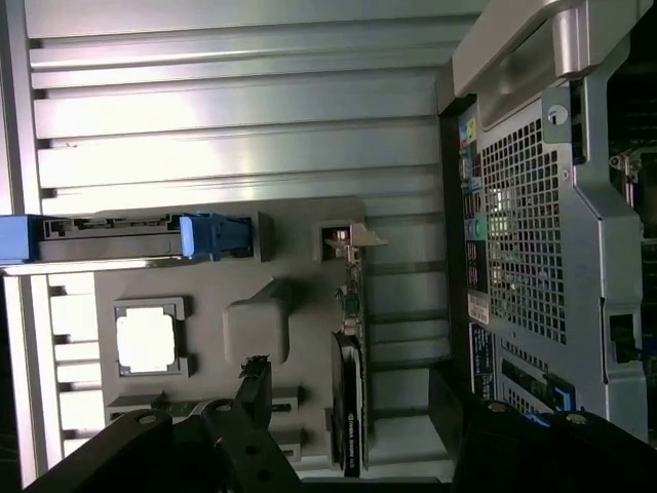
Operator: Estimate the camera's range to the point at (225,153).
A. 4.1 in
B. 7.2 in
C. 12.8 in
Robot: C
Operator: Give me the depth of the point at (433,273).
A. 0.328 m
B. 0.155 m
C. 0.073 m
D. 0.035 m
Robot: A
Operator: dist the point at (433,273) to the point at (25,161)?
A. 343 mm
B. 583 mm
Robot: A
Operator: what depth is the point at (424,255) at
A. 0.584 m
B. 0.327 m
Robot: B
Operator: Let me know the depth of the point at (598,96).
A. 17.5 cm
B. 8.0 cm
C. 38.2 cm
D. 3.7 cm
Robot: A
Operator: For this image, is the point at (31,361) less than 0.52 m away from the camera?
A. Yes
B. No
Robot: A
